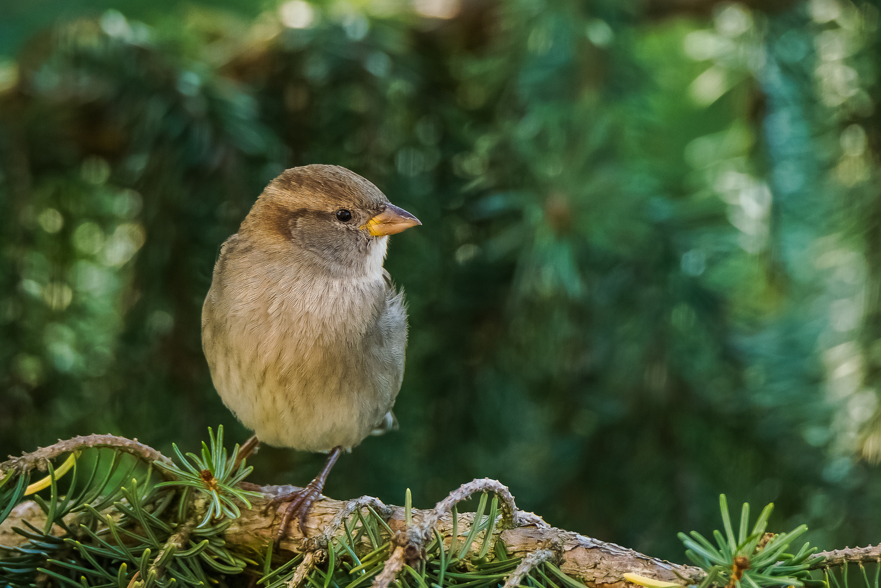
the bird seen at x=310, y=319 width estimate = 0.045 meters
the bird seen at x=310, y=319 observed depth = 0.246 meters
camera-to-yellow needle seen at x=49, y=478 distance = 0.195 meters
